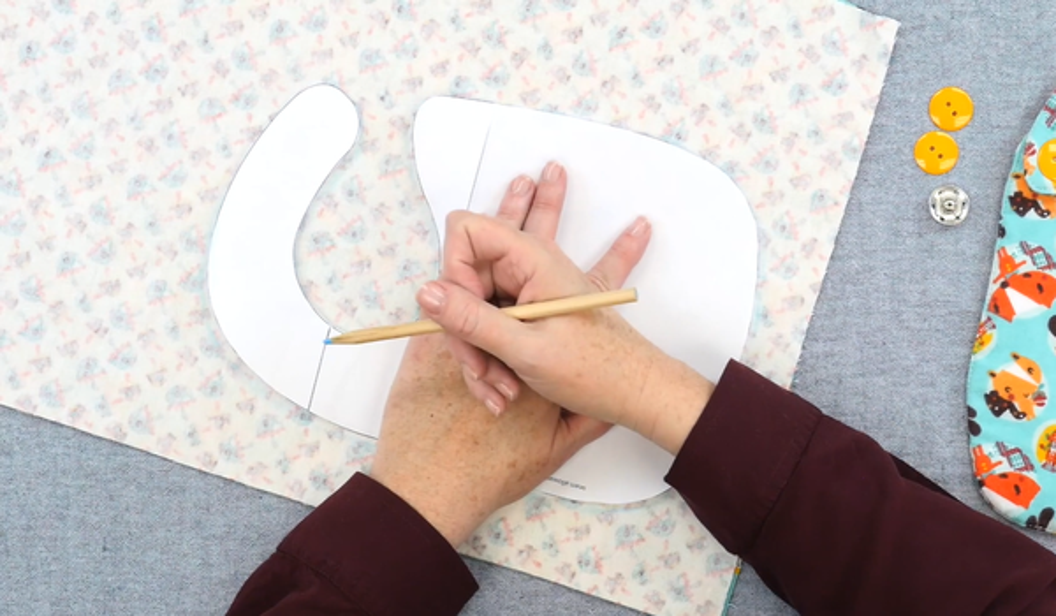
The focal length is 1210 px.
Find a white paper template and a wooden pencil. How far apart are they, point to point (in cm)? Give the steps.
White paper template: pixel (479, 176), depth: about 66.2 cm
Wooden pencil: pixel (513, 310), depth: about 54.9 cm
Gap across the image: about 7.6 cm
Depth gap = 66.2 - 54.9 = 11.3 cm
Straight-line distance = sqrt(gap across the image^2 + depth gap^2) = sqrt(7.6^2 + 11.3^2) = 13.6 cm
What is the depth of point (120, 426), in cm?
67.8
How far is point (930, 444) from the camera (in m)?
0.65
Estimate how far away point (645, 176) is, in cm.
65.5
